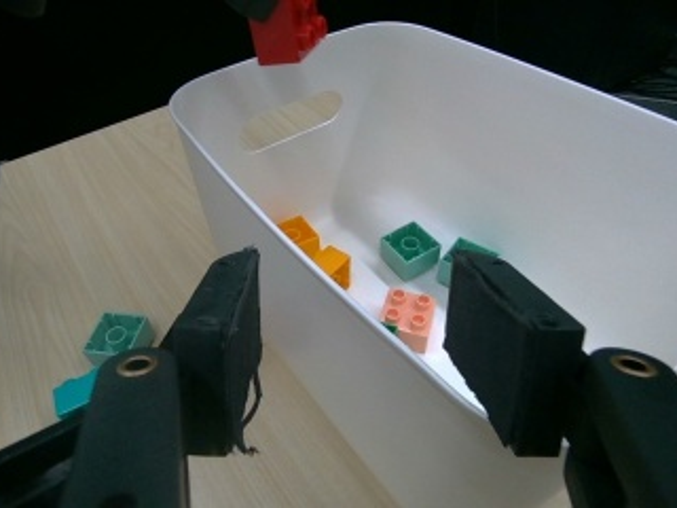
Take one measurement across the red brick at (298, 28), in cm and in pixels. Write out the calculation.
True size ≈ 3.1 cm
Endpoints: (251, 38), (326, 23)
Apparent size = √((326 − 251)² + (38 − 23)²) = 76 px
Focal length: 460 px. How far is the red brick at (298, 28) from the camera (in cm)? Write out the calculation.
Distance = focal length × true size ÷ apparent size = 460 × 3.1 ÷ 76 = 18.8 cm
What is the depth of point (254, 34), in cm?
18.4
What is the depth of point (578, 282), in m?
0.281
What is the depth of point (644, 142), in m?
0.221
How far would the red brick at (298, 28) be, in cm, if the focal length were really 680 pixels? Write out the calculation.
Distance = focal length × true size ÷ apparent size = 680 × 3.1 ÷ 76 = 27.7 cm
